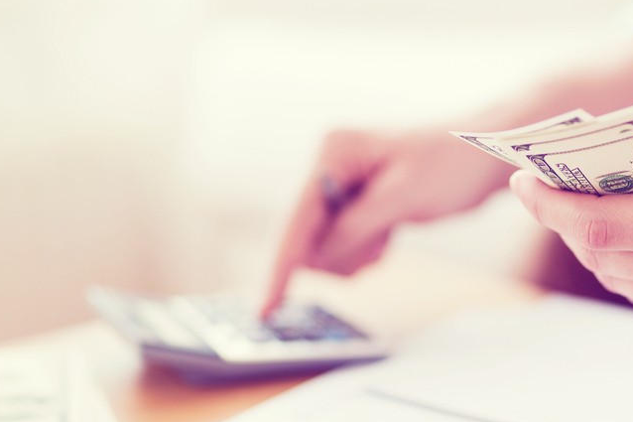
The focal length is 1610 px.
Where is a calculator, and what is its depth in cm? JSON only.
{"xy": [232, 335], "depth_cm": 91.7}
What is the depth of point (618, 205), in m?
0.713
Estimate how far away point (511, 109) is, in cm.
99.3
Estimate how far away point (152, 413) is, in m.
0.842
